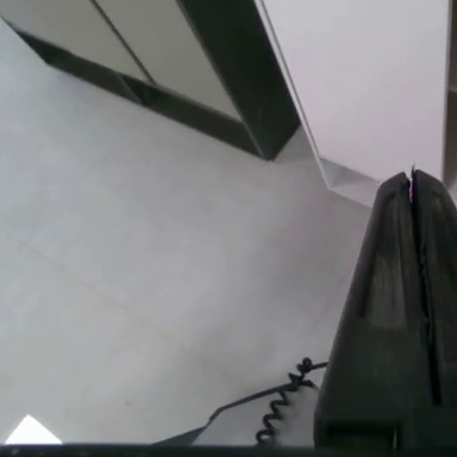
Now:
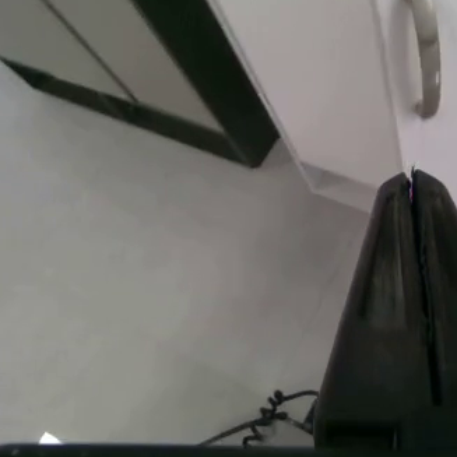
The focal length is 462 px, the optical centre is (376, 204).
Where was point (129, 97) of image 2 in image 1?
[147, 79]
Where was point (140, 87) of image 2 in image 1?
[161, 70]
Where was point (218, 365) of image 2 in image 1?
[220, 361]
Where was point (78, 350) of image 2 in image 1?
[76, 335]
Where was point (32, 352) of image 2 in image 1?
[27, 334]
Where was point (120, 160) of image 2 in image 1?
[132, 143]
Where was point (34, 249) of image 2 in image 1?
[36, 228]
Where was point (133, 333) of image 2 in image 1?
[134, 321]
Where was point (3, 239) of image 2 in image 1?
[5, 216]
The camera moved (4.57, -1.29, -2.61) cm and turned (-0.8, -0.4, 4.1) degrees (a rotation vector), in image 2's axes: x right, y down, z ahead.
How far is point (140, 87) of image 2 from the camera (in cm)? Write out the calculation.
Same point in image 1: (161, 70)
Lens distortion: small
Without the rotation = (161, 70) rotated by (0.8, 0.4, -4.1) degrees = (155, 79)
Disparity in x = 155 - 140 = 15 px
Pixels from centre = 155 - 376 = -221 px
Depth = (focal length · move right - pixels from centre · move ahead) / disparity = (462 · 4.57 - (-221) · (-2.61)) / 15 = (2111.34 - 576.81) / 15 = 1534.53 / 15 = 102.3 cm
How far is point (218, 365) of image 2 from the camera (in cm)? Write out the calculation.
Same point in image 1: (220, 361)
Lens distortion: small
Without the rotation = (220, 361) rotated by (0.8, 0.4, -4.1) degrees = (236, 364)
Disparity in x = 236 - 218 = 18 px
Pixels from centre = 236 - 376 = -140 px
Depth = (focal length · move right - pixels from centre · move ahead) / disparity = (462 · 4.57 - (-140) · (-2.61)) / 18 = (2111.34 - 365.4) / 18 = 1745.94 / 18 = 97.0 cm
